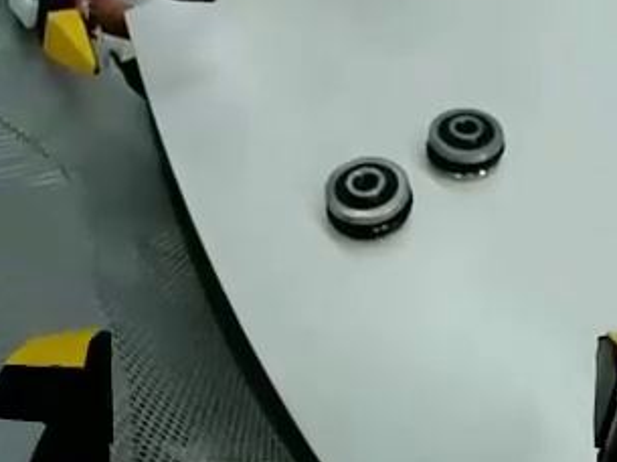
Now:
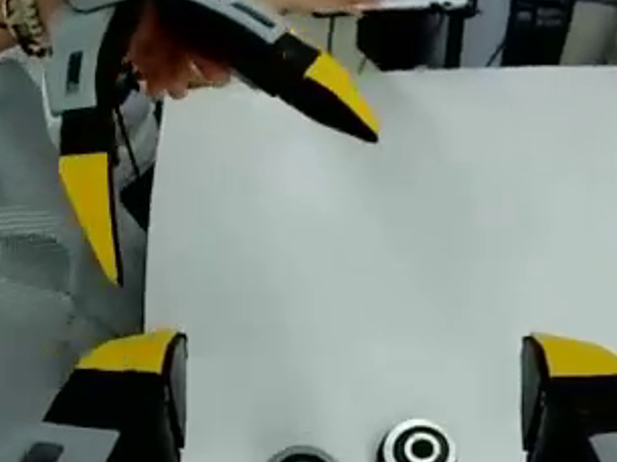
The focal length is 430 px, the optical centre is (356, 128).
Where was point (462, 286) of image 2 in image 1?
[445, 35]
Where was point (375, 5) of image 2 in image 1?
out of view
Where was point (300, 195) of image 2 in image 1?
[277, 20]
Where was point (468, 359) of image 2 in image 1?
[474, 78]
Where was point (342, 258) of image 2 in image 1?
[332, 44]
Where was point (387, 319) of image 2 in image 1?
[389, 68]
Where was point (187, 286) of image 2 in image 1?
[198, 105]
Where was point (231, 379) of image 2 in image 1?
[264, 150]
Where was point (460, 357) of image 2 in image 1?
[466, 78]
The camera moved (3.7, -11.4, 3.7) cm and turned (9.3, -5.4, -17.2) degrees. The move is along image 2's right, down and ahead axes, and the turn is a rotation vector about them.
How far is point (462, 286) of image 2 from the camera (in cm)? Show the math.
In image 1: (445, 35)
Lens distortion: too large to triangulate
Estimated depth ≈ 31.1 cm
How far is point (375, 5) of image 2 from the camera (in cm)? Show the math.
In image 1: out of view, so can't triangulate
Estimated depth ≈ 65.8 cm
